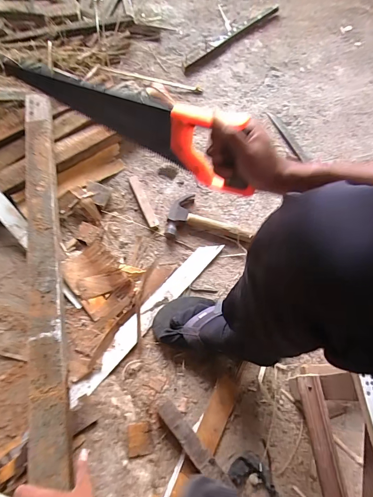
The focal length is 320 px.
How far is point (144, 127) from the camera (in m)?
0.44
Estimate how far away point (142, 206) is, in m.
0.82
